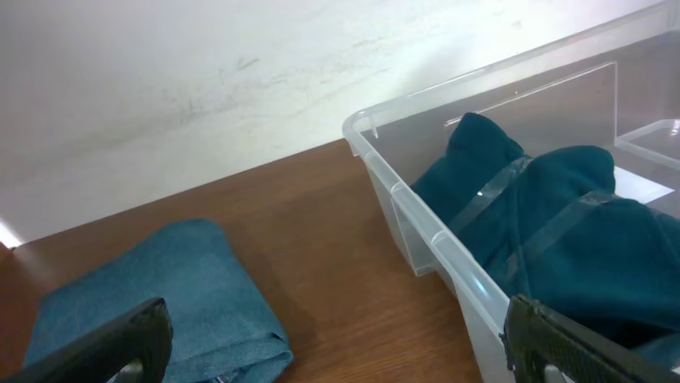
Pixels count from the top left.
[request] Suppose a robot must pull the container @ x=587, y=90, not push it, so it lines up with the image centre. Which side of the container @ x=587, y=90 should the gripper hold, right or left?
[reply] Left
[request] From the point of view of a person staring straight into this camera, is the blue cloth @ x=181, y=267 toward their left or right?
[reply] Right
